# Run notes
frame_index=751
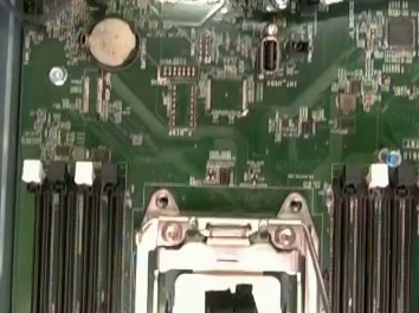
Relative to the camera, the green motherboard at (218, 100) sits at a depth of 19.9 cm.
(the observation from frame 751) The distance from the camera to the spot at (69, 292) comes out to 19.9 cm.
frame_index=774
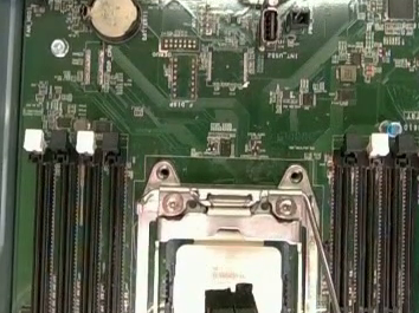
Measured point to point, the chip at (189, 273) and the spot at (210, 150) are 5.1 cm apart.
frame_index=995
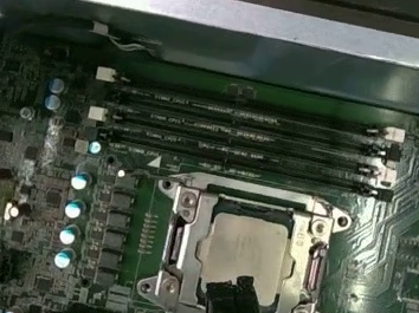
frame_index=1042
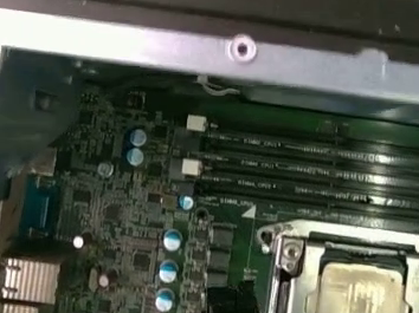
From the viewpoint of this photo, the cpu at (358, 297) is 22.6 cm away.
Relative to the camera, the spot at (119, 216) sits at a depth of 23.0 cm.
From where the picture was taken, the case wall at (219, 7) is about 7.9 cm away.
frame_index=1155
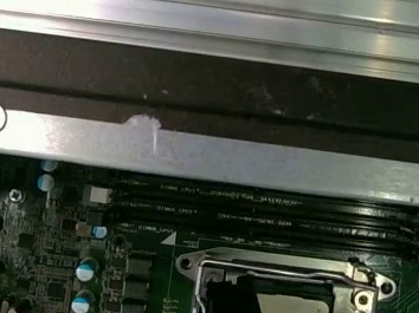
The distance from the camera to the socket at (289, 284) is 21.8 cm.
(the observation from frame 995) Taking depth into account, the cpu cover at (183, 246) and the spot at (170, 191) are 2.9 cm apart.
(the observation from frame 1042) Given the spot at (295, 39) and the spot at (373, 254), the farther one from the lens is the spot at (373, 254).
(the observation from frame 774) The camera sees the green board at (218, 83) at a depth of 19.8 cm.
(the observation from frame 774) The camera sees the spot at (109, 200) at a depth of 19.9 cm.
